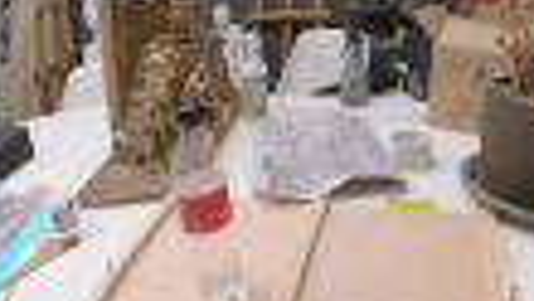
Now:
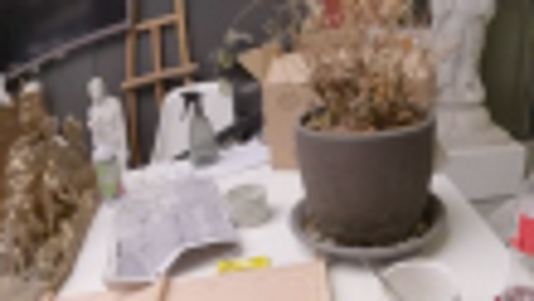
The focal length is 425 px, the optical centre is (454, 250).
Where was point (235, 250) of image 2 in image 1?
[401, 188]
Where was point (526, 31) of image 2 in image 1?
out of view
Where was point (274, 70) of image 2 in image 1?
[447, 31]
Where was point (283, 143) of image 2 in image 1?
[445, 102]
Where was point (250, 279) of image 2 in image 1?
[417, 217]
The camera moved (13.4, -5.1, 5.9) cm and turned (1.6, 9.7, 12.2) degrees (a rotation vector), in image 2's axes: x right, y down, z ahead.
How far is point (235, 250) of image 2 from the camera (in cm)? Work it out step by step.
Match in image 1: (401, 188)
Lens distortion: too large to triangulate
Depth by eye: about 65.8 cm
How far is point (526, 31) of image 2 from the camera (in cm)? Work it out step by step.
Match in image 1: out of view, so can't triangulate
Depth by eye: about 296.4 cm
